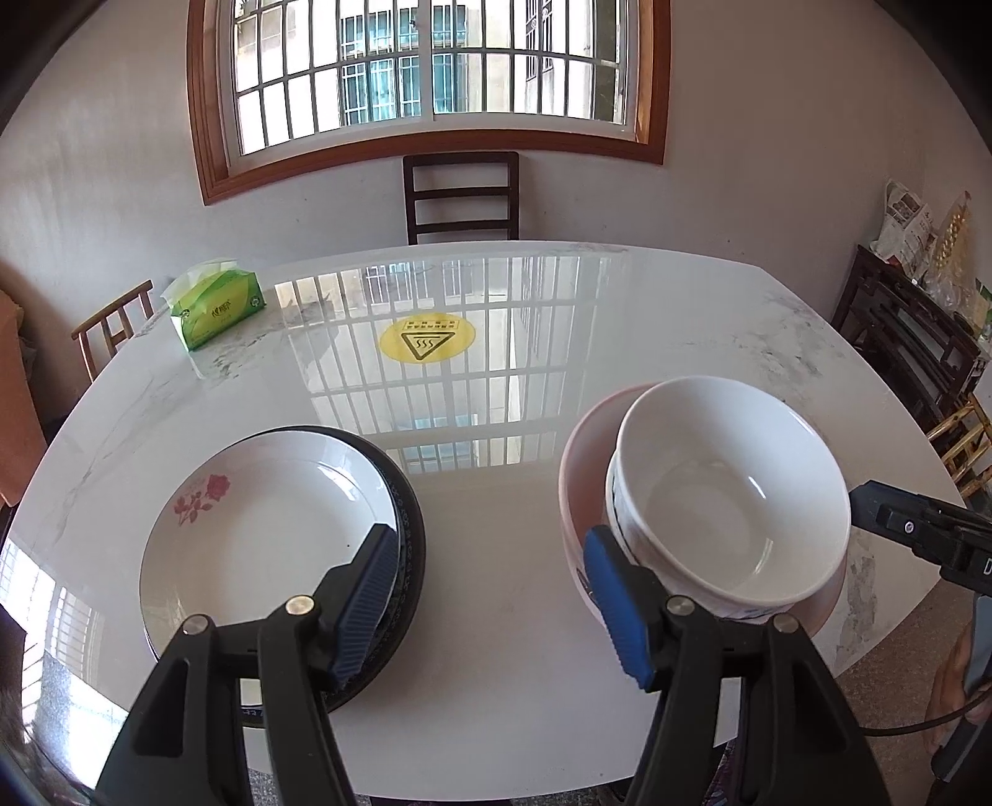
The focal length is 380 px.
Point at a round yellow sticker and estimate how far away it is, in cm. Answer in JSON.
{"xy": [428, 338], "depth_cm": 37.9}
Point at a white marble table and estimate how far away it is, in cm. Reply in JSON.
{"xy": [496, 298], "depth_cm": 44.4}
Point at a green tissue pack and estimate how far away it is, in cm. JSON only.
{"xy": [214, 304], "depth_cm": 39.2}
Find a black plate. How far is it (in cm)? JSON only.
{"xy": [413, 534], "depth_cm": 18.2}
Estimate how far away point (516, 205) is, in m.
1.03
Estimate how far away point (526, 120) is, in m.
0.93
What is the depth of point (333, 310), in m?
0.44
